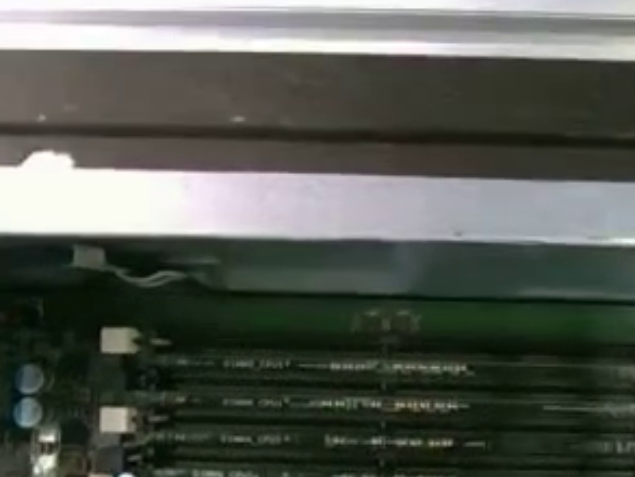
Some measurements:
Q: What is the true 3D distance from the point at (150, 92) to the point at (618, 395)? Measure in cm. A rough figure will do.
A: 18 centimetres
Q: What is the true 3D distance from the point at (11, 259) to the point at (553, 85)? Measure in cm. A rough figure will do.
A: 13 centimetres
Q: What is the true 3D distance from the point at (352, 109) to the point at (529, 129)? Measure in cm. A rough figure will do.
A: 2 centimetres
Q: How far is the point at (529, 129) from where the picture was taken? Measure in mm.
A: 86 millimetres
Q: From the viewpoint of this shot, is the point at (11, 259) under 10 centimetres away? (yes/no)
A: no
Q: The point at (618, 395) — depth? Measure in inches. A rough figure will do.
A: 9 inches
